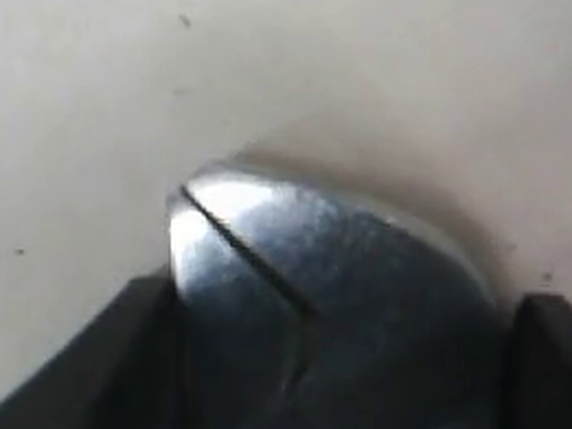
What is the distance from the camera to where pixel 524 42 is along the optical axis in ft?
0.384

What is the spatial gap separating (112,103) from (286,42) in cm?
2.0

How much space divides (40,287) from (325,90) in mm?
39

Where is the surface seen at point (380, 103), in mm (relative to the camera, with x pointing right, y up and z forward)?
(10, 12, 119)

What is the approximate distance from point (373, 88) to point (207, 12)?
2.0 centimetres

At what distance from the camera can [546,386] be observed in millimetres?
102

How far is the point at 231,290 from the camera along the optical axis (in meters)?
0.117

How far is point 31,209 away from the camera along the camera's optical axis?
0.123 m

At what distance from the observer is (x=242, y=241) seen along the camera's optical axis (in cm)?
11.6

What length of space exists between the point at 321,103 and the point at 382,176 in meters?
0.011

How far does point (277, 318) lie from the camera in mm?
117

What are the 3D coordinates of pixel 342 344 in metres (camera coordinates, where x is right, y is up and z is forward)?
(0.006, -0.014, 0.118)

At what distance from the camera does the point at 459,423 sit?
11.9cm

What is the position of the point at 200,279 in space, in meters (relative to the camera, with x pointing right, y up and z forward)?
(-0.009, -0.007, 0.117)

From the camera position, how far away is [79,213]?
0.123 meters

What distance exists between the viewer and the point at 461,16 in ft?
0.383

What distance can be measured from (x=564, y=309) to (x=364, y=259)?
21 millimetres

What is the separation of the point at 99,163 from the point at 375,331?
1.41 inches
